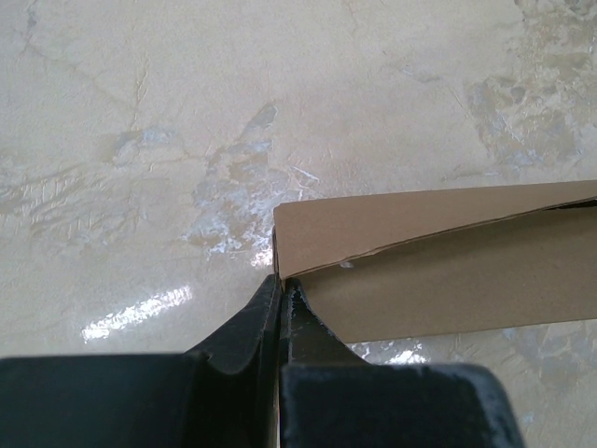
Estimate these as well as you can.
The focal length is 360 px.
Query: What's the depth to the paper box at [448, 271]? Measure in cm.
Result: 15.7 cm.
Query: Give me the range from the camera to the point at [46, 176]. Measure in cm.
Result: 24.5 cm.
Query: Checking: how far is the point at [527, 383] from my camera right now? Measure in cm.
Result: 23.7 cm.
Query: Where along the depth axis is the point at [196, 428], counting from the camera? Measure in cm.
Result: 3.7 cm.
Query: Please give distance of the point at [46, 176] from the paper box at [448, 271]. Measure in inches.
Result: 10.2 in.
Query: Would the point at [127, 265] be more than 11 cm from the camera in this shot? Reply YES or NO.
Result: YES.
